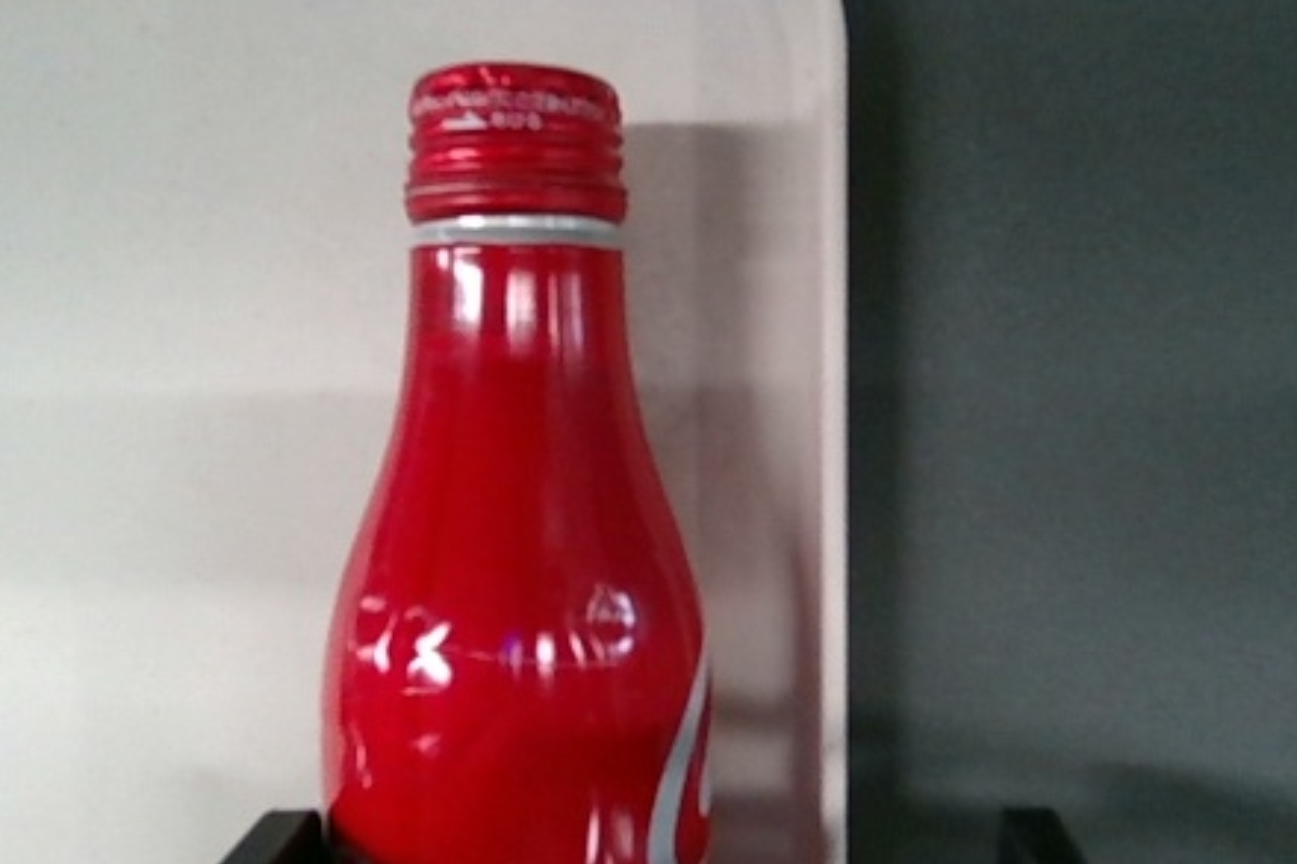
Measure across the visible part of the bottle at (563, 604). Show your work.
Physical span ≈ 4.4 cm
Endpoints: (337, 604), (700, 604)
Span in pixels = 700 − 337 = 363 px
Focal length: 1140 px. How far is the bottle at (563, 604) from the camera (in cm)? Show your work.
Distance from the camera = focal length × physical span / span in pixels = 1140 × 4.4 / 363 = 13.8 cm
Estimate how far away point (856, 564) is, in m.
0.173
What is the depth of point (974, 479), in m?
0.169
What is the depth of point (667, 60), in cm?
17.1
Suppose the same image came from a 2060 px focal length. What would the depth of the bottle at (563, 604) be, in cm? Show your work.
Distance from the camera = focal length × physical span / span in pixels = 2060 × 4.4 / 363 = 25.0 cm
